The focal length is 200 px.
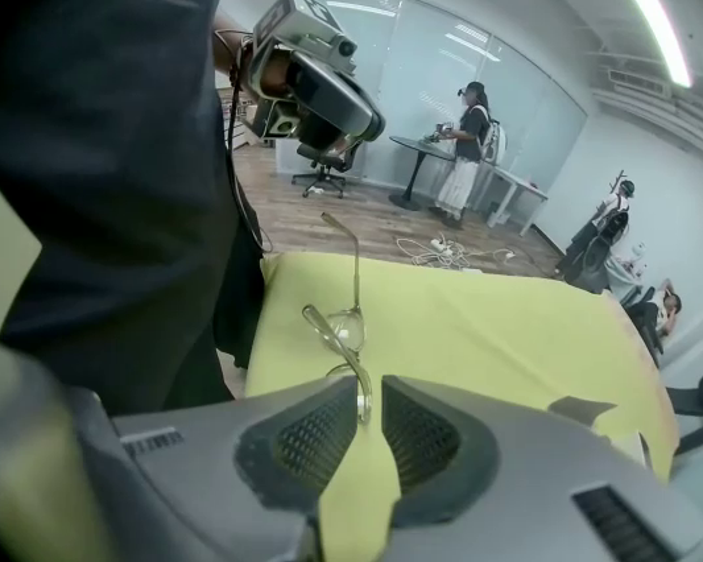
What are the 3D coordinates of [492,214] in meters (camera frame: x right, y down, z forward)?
(2.020, -0.957, 2.376)

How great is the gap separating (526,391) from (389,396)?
0.273m

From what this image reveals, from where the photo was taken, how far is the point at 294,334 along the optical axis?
23.2cm

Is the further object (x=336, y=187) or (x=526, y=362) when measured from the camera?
(x=336, y=187)

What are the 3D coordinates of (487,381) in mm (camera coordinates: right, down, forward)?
(178, 136, 214)

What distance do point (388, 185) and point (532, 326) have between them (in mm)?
2548

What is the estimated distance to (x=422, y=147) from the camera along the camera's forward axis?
5.602 ft

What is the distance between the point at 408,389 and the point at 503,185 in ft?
10.813

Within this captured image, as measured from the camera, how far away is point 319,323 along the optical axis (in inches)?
9.68

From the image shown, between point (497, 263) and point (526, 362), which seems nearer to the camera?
point (526, 362)

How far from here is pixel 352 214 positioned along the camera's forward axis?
1.869 m

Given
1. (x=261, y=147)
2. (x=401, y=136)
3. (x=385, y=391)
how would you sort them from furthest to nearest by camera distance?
(x=261, y=147)
(x=401, y=136)
(x=385, y=391)

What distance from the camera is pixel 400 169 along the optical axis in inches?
89.88

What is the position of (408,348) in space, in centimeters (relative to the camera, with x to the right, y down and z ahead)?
(7.1, 8.6, 23.8)

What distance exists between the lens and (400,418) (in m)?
0.085

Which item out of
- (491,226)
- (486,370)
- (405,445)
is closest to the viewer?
(405,445)

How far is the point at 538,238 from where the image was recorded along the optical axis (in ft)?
8.870

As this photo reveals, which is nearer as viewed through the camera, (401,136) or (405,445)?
(405,445)

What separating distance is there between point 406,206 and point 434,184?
2.243ft

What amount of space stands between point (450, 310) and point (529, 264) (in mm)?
2716

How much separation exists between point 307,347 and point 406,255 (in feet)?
4.940

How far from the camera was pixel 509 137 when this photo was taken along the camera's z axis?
73.43 inches

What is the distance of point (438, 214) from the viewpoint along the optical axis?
224.9 centimetres
